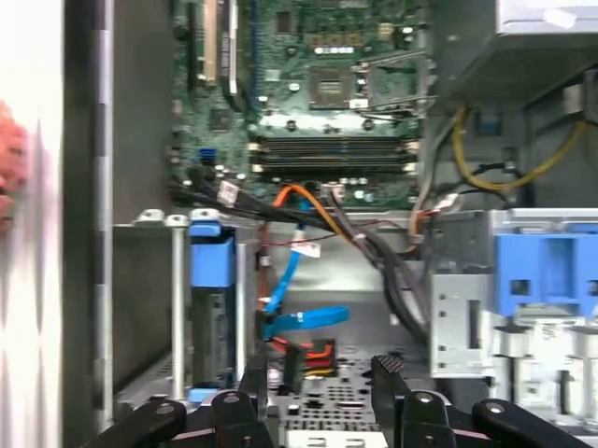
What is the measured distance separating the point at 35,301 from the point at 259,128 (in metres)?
0.307

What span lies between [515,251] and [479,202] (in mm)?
162

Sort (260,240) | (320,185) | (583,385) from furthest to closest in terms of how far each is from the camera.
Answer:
1. (320,185)
2. (260,240)
3. (583,385)

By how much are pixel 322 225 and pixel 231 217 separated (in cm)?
7.8

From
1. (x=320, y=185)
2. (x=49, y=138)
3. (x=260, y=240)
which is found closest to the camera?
(x=260, y=240)

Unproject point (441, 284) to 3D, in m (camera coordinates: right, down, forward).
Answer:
(0.084, 0.033, 0.216)

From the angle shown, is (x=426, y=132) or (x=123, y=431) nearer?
(x=123, y=431)

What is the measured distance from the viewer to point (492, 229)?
21.6cm

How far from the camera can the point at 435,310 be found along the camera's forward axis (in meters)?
0.216

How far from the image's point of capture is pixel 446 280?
0.216 metres

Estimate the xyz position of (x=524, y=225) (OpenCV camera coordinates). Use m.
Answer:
(0.131, -0.002, 0.211)

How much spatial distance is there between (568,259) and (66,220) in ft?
0.952

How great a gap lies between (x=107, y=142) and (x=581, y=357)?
0.308m

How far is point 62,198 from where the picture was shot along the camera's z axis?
8.52 inches

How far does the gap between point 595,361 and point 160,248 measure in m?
0.341

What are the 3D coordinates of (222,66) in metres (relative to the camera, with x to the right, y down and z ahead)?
(-0.061, -0.132, 0.302)

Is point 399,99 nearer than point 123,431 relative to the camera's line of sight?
No

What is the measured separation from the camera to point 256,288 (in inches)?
11.80

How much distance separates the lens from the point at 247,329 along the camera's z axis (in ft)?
0.811

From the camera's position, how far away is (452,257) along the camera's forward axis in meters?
0.276

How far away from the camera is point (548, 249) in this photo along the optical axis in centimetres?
20.6

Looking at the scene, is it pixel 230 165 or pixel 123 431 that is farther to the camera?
pixel 230 165

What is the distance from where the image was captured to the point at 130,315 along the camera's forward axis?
27.9 cm
